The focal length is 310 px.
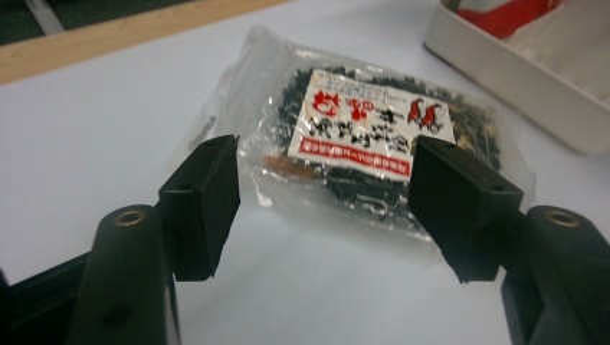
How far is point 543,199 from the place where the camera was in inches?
10.30

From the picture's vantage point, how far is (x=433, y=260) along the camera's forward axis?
20.9 centimetres

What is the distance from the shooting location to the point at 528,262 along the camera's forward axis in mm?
66

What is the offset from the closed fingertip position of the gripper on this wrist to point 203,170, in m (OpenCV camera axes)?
(-0.031, 0.004, -0.025)

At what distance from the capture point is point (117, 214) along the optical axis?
0.245ft

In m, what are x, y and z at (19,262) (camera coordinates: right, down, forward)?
(-0.152, 0.048, 0.165)

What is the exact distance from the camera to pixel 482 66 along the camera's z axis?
32.0 cm

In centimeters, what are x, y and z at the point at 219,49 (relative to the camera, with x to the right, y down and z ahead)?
(-8.2, -11.8, 29.7)

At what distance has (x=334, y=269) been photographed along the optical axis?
0.19 m

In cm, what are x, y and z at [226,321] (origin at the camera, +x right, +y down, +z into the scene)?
(-4.2, 8.0, 16.7)

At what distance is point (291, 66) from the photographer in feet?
0.91

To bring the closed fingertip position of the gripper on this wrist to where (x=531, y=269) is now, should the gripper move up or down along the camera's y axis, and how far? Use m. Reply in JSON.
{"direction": "down", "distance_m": 0.025}

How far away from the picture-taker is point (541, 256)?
62 mm

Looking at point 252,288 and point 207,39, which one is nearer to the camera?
point 252,288

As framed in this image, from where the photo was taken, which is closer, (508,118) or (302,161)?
(302,161)

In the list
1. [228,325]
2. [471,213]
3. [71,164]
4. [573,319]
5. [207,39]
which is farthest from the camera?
[207,39]

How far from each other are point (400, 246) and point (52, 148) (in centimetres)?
24.2

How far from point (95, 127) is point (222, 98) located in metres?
0.09

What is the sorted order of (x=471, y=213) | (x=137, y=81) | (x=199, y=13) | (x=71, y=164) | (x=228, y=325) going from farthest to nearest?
(x=199, y=13), (x=137, y=81), (x=71, y=164), (x=228, y=325), (x=471, y=213)

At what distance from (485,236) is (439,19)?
0.32 m

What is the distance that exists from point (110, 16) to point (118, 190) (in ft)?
5.01

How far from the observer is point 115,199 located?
0.19m

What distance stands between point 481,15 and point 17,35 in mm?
1581

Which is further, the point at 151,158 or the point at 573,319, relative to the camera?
the point at 151,158

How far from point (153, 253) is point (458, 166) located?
0.260 feet

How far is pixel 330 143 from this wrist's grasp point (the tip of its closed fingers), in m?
0.12

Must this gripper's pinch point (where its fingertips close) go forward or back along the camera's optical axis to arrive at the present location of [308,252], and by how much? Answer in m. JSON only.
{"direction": "forward", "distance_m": 0.090}
